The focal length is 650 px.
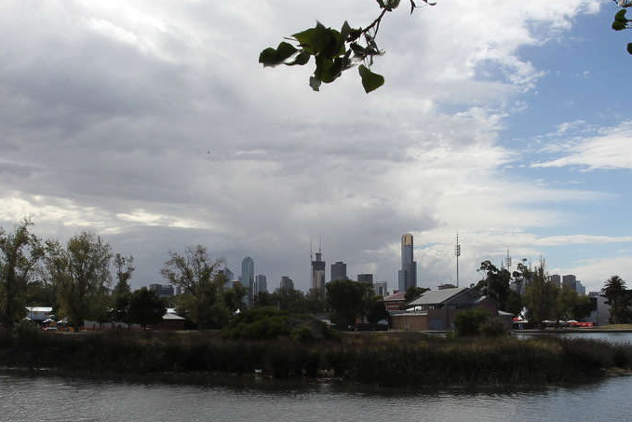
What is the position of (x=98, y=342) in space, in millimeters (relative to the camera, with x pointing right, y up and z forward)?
(-12992, -7884, 38674)

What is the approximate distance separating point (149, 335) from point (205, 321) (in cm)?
2402

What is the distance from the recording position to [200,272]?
6474cm

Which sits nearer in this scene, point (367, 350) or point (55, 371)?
point (367, 350)

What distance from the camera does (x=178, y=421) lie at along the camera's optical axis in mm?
18573

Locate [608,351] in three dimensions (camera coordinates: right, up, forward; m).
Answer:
(16.47, -7.95, 35.76)

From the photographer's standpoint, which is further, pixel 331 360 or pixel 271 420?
pixel 331 360

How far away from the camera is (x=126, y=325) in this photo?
75969 millimetres

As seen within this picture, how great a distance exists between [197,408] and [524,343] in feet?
60.0

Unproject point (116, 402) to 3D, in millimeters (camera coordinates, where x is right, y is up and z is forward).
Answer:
(-7153, -6917, 23172)

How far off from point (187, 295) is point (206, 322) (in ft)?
10.8

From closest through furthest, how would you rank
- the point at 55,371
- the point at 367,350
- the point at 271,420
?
1. the point at 271,420
2. the point at 367,350
3. the point at 55,371

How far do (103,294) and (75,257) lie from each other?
14.5ft

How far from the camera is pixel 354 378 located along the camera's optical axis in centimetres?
2979

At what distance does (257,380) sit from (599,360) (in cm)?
1798

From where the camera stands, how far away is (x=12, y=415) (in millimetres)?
20234

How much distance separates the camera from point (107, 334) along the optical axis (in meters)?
40.8

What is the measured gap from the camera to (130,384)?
29966 millimetres

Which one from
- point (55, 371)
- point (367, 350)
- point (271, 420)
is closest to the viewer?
point (271, 420)

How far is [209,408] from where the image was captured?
21.2 m

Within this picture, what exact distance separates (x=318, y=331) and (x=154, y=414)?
2249cm

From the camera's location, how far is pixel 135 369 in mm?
35525

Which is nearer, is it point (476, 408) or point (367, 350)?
point (476, 408)
